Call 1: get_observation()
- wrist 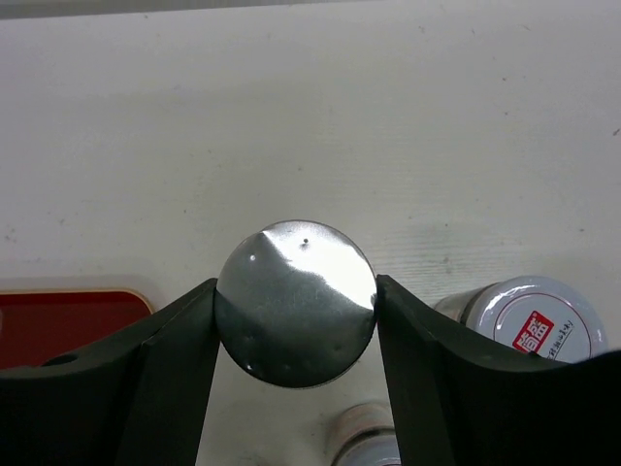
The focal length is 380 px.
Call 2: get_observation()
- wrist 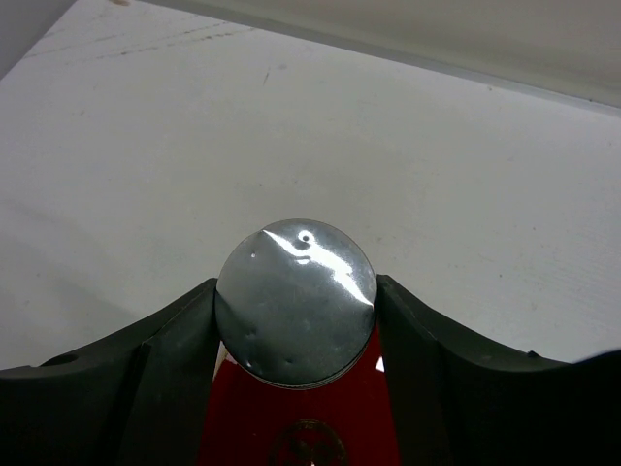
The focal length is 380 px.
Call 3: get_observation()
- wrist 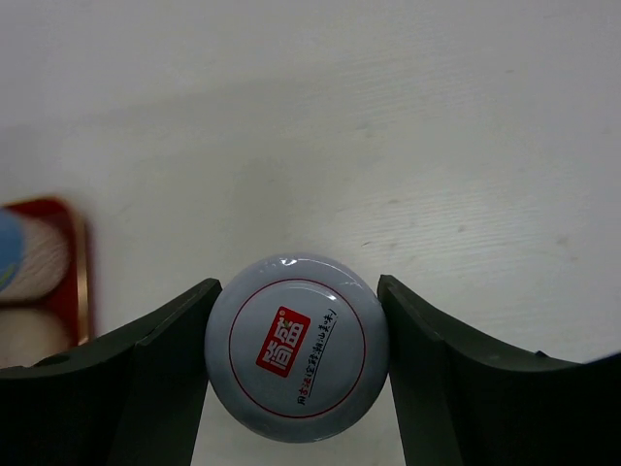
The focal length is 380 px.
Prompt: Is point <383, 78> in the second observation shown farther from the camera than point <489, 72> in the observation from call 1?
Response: Yes

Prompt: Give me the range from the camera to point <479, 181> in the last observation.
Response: 25.3 centimetres

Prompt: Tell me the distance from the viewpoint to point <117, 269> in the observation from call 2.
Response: 32.8 centimetres

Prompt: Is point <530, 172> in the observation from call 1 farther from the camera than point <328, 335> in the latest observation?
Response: Yes

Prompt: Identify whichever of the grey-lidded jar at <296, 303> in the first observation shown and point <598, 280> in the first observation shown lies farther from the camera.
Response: Point <598, 280> in the first observation shown

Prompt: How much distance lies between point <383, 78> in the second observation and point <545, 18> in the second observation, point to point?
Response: 14.8 centimetres

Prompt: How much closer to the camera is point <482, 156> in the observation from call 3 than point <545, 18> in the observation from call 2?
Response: 7.5 centimetres

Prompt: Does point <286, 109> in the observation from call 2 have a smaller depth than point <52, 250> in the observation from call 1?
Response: No

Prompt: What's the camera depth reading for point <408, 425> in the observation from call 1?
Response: 10.1 centimetres

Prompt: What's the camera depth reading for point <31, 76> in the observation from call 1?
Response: 33.6 centimetres

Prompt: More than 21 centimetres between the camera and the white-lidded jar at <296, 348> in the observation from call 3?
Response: No

